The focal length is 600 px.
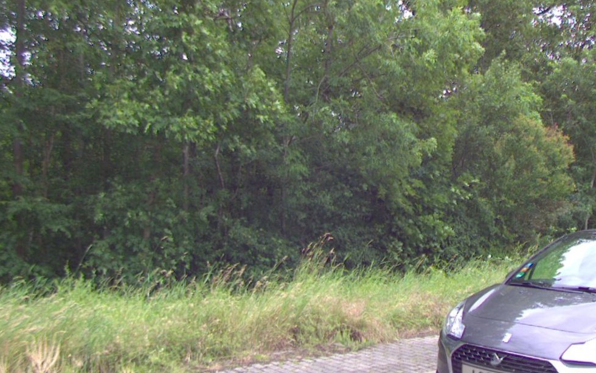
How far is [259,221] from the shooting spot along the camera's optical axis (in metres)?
13.7

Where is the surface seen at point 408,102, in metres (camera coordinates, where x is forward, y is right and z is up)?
(13.46, 2.49, 1.80)

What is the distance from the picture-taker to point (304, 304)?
248 inches

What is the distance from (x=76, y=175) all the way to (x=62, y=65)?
78.5 inches

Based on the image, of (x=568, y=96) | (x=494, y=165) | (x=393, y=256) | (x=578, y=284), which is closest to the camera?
(x=578, y=284)

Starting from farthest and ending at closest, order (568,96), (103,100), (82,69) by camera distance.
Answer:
(568,96) → (82,69) → (103,100)

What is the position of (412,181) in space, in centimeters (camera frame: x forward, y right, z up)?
(1481, 284, 11)

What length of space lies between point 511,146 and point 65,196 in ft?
37.2

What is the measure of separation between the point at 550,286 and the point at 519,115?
1295 centimetres

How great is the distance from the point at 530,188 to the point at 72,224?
11.4 meters

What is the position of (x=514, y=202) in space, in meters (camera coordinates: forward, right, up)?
(16.00, 5.84, -0.42)

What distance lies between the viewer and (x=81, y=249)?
12852 millimetres

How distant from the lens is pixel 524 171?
17126 millimetres

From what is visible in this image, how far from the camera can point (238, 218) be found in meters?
13.1

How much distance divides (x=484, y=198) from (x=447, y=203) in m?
1.00

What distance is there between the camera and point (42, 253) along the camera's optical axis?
40.6ft

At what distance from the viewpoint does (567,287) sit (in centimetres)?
433

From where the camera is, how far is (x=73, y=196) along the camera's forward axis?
46.6ft

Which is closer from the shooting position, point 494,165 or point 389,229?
point 389,229

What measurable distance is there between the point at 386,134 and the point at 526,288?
27.1ft

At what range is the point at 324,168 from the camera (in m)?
14.0

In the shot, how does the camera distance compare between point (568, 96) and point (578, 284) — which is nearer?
point (578, 284)
